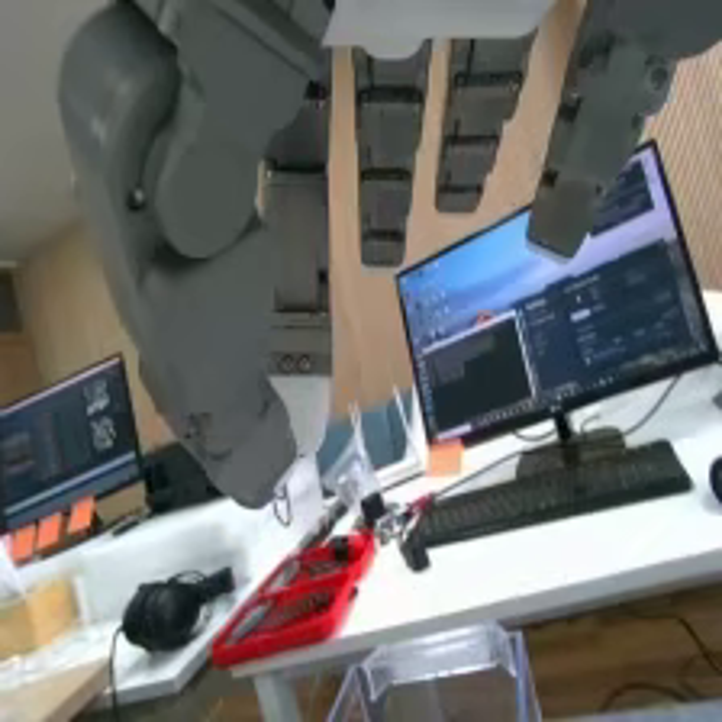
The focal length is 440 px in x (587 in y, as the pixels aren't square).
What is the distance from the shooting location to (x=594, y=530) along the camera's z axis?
605mm

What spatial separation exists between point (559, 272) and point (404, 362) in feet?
6.157

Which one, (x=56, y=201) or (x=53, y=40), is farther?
(x=56, y=201)

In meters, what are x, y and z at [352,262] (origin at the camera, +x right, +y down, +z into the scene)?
(-0.082, -0.467, 2.833)

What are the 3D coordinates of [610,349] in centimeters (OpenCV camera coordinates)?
(45.8, -1.4, 82.1)

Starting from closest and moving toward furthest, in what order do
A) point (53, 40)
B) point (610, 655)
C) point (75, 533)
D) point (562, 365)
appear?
point (562, 365) → point (75, 533) → point (610, 655) → point (53, 40)

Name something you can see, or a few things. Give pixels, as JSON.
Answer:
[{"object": "clear container", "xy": [443, 675]}]

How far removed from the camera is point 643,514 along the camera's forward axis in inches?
23.28

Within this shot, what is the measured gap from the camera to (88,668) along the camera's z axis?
0.745 metres

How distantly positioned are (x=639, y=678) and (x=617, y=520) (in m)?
1.147

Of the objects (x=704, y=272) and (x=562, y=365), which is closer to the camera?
(x=562, y=365)

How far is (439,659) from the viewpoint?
0.262m

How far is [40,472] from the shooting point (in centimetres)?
143.1

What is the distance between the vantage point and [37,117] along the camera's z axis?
263.9 cm

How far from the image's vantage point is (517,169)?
2.491 metres

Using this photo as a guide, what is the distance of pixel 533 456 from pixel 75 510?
1.399m

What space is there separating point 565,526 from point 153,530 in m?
0.952

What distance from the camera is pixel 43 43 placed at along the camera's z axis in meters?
2.299
